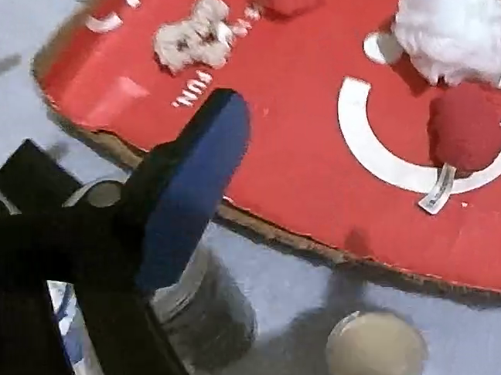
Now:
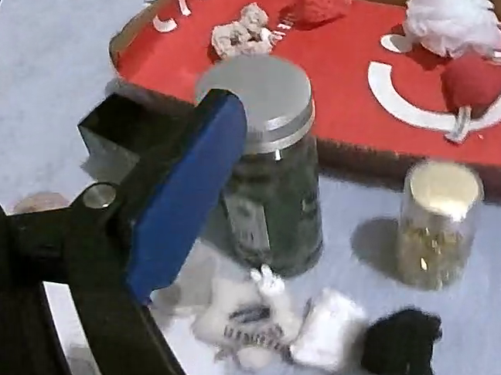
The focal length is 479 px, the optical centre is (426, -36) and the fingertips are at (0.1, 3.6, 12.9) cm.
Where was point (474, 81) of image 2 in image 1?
[465, 134]
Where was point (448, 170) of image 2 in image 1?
[385, 336]
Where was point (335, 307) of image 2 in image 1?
out of view
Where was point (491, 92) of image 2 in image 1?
[484, 153]
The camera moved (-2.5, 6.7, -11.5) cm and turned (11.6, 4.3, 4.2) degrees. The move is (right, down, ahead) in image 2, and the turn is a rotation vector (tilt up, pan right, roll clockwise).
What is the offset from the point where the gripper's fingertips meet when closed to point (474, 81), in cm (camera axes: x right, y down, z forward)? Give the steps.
Match in image 1: (465, 134)
Lens distortion: small
Corrected for the turn = (465, 134) rotated by (-11.6, -4.3, -4.2) degrees = (448, 250)
Shift in y = 250 - 81 = 169 px
Pixels from centre = 250 - (-36) = 286 px
Depth = (focal length · move down - pixels from centre · move ahead) / shift = (479 · 6.7 - 286 · (-11.5)) / 169 = (3209.3 - (-3289)) / 169 = 6498.3 / 169 = 38.5 cm
Right of the camera ≈ 3.9 cm
Down from the camera ≈ 9.6 cm
From the fingertips = (right, down, depth) - fingertips = (3.9, 9.6, 38.5) - (0.1, 3.6, 12.9) = (3.8, 6.0, 25.6) cm
Between the fingers? no
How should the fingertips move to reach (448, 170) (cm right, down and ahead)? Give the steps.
Match in image 1: (385, 336)
Lens distortion: too large to triangulate
Estimated depth ≈ 23.1 cm
Right of the camera ≈ 1.1 cm
Down from the camera ≈ 10.7 cm
From the fingertips = (right, down, depth) - fingertips = (1.1, 10.7, 23.1) - (0.1, 3.6, 12.9) = (1.0, 7.1, 10.2) cm
Between the fingers? no
